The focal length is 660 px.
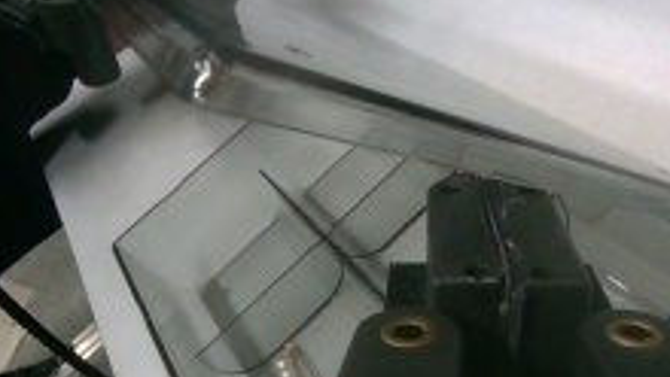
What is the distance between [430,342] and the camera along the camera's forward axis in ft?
0.228

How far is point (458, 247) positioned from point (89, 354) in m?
1.375

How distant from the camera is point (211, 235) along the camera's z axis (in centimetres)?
28.2

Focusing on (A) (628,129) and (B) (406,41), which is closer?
(A) (628,129)

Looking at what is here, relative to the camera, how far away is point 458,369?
0.065 metres

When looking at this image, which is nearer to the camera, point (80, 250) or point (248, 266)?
point (248, 266)

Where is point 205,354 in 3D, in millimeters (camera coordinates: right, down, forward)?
(-43, 56, 231)

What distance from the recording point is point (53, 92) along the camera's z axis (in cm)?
41.0

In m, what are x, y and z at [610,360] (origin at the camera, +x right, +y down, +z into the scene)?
(0.028, 0.017, 0.064)

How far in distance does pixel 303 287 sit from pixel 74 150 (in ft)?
0.882

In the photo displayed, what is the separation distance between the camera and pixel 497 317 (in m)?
0.078

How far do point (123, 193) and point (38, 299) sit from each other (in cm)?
132.8

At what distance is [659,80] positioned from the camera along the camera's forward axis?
0.751 ft

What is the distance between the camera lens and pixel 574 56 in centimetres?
26.0

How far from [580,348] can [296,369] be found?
0.177 m

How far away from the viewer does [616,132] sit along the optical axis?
224mm

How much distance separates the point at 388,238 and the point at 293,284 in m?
0.040

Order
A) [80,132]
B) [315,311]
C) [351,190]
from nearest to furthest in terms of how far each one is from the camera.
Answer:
[315,311]
[351,190]
[80,132]

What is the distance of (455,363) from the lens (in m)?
0.065

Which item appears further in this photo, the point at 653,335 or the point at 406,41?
the point at 406,41

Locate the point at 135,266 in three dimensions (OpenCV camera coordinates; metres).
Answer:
(-0.074, 0.030, 0.261)

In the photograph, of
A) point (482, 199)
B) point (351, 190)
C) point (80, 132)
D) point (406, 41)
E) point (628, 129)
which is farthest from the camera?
point (80, 132)

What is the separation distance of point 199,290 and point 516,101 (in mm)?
154
